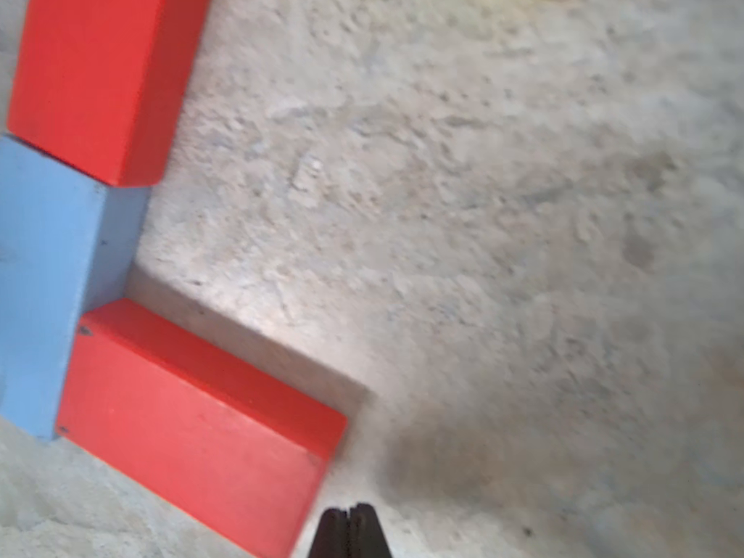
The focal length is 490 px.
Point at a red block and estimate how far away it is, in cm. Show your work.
Pixel: (196, 429)
Edges: (69, 362), (316, 495)
Size in the image = √((316 − 69)² + (495 − 362)²) = 281 px
Real size ≈ 6.1 cm
Depth = focal length × real size ÷ size in the image = 490 × 6.1 ÷ 281 = 10.6 cm
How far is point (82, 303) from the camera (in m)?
0.106
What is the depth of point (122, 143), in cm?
9.5
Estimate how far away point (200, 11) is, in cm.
9.9
